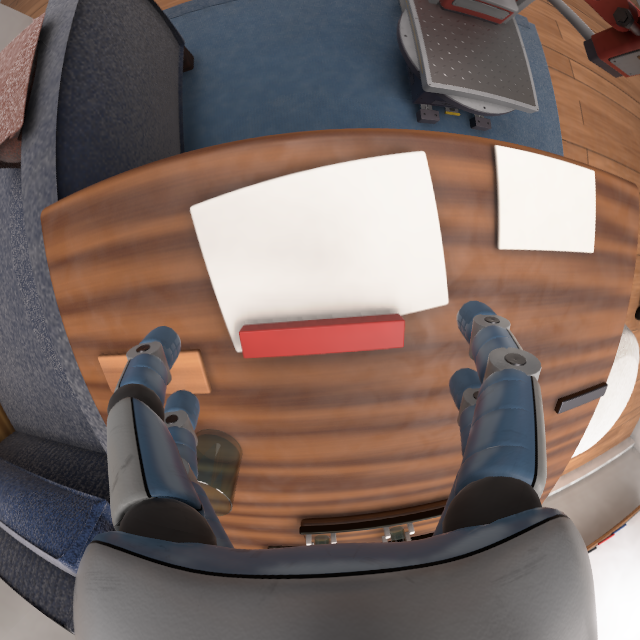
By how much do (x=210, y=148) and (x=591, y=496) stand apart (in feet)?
10.392

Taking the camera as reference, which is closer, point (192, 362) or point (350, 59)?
point (192, 362)

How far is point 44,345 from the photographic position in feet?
1.502

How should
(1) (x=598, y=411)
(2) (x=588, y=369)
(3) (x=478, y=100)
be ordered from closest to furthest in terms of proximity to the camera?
(2) (x=588, y=369), (3) (x=478, y=100), (1) (x=598, y=411)

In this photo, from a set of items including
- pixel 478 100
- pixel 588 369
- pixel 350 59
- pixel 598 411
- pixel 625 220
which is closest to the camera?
pixel 625 220

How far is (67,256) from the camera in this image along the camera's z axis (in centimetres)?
22.4

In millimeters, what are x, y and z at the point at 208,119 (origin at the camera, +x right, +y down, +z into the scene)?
(-386, -694, 779)

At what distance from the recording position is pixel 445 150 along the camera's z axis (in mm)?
203

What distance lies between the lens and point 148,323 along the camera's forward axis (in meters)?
0.254

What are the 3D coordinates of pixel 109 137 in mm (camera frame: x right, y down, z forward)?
(-347, -301, 318)

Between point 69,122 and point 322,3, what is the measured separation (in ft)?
3.387

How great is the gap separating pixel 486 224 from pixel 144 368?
27.7 cm

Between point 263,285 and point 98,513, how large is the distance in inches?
20.37

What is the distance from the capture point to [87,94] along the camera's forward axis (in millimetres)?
245

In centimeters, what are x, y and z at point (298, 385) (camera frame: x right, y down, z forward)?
(-2.1, 6.5, 28.1)

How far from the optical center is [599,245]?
0.752 feet

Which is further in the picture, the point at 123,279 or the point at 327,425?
the point at 327,425

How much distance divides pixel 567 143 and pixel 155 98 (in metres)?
1.564

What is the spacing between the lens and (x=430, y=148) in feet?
0.667

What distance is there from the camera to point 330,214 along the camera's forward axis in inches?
8.02

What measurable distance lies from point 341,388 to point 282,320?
0.099 m

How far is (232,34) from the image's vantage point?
648 millimetres

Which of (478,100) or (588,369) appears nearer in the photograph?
(588,369)
